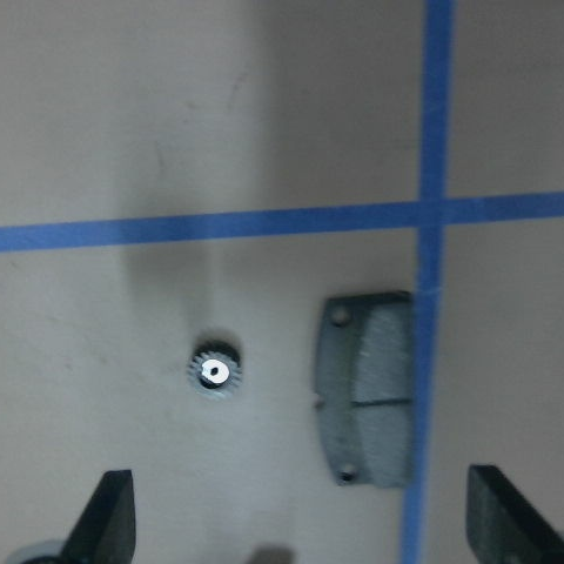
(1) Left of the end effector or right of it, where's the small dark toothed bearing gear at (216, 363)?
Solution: Left.
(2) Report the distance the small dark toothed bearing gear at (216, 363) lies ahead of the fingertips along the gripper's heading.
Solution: Approx. 8.0 cm.
